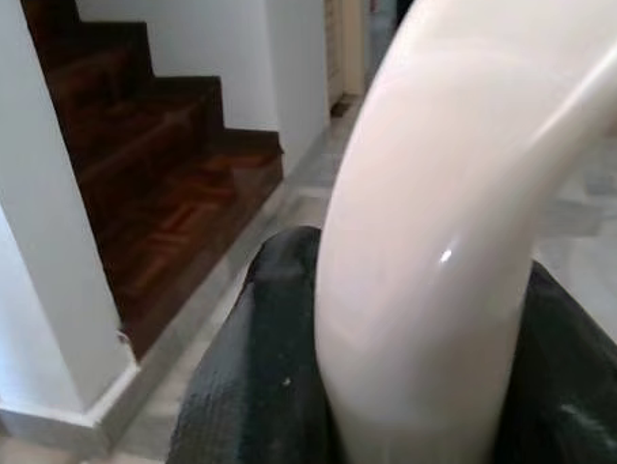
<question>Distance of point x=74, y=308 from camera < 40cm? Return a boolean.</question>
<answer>False</answer>
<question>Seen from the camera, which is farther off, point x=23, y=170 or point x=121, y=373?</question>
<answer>Point x=121, y=373.</answer>
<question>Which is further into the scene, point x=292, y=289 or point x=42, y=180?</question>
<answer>Point x=42, y=180.</answer>
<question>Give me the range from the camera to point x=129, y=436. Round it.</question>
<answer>100cm.</answer>
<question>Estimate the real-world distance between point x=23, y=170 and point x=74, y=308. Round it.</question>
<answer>23cm.</answer>
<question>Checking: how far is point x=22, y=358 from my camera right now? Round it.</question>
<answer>90cm.</answer>
